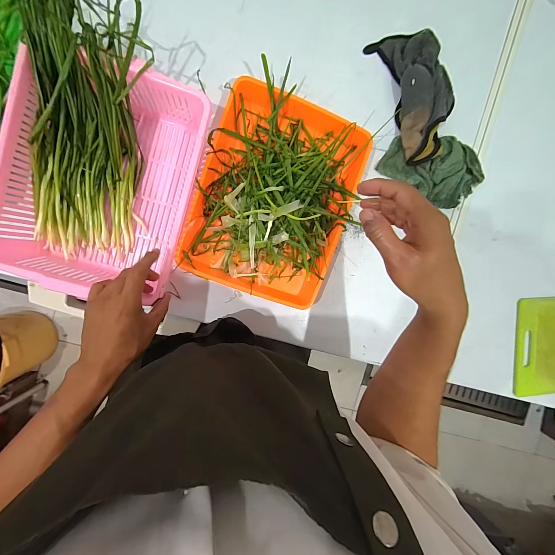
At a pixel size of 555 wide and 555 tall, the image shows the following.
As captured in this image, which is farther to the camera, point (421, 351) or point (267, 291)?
point (267, 291)

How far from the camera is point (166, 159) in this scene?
1.492 feet

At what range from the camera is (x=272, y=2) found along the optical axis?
46.0cm

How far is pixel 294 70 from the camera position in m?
0.468

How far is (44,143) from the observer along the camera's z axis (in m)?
0.393

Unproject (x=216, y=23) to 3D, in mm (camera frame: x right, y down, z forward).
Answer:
(-99, -415, 447)

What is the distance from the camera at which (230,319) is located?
434 mm

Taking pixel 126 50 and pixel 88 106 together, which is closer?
pixel 126 50

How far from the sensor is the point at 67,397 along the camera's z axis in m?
0.308

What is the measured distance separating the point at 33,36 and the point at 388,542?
0.595 meters

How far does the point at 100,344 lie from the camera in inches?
12.65

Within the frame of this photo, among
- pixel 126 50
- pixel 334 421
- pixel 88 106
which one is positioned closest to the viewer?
pixel 334 421

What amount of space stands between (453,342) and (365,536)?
0.660 ft

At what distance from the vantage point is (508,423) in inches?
66.59

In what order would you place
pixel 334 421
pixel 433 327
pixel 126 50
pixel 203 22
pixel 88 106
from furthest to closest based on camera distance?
1. pixel 203 22
2. pixel 88 106
3. pixel 126 50
4. pixel 433 327
5. pixel 334 421

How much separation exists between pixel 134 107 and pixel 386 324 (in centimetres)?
57.6

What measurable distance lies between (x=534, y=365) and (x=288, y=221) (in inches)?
23.43

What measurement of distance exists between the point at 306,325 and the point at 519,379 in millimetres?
473

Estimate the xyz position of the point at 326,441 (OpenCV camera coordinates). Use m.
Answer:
(0.036, 0.121, 0.202)

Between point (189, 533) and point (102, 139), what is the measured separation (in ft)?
1.580

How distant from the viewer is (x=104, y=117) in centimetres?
39.0

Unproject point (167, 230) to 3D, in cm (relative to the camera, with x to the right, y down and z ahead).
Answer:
(-18.8, -8.0, 46.8)

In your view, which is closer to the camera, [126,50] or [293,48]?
[126,50]
